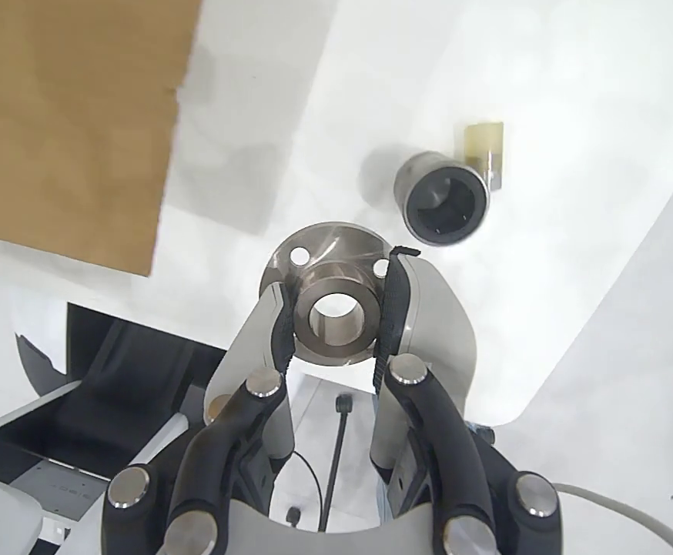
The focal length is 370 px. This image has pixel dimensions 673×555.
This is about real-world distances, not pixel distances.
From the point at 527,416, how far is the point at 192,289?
1.08 m

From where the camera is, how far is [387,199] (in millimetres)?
294

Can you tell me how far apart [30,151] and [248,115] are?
184 millimetres

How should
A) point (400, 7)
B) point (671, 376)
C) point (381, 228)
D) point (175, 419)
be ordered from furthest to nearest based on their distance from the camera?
point (671, 376) > point (175, 419) > point (381, 228) > point (400, 7)

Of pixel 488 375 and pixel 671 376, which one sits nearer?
pixel 488 375

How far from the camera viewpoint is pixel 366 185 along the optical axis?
29.1cm

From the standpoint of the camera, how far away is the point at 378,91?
0.26 metres

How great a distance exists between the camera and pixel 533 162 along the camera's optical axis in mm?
276

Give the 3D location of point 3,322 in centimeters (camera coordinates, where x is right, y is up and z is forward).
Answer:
(-98.0, -13.9, 105.0)

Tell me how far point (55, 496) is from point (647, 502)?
1621 mm

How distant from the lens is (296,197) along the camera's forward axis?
297 millimetres

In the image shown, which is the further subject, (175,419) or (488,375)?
(175,419)

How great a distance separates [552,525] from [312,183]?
26.0cm

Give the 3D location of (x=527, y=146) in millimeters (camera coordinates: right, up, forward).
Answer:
(141, 93, 272)

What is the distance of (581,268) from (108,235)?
401mm

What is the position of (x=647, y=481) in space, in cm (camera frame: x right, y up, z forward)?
(98.4, -65.4, 115.0)

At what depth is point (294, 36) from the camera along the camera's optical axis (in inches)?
9.84

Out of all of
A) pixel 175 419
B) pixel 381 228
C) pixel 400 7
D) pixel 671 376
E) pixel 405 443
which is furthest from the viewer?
pixel 671 376

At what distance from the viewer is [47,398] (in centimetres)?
58.1

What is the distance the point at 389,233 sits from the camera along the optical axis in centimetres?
30.6

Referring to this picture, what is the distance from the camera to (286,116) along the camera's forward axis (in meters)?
0.27

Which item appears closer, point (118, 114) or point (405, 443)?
point (405, 443)

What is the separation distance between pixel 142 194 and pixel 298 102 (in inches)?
5.86
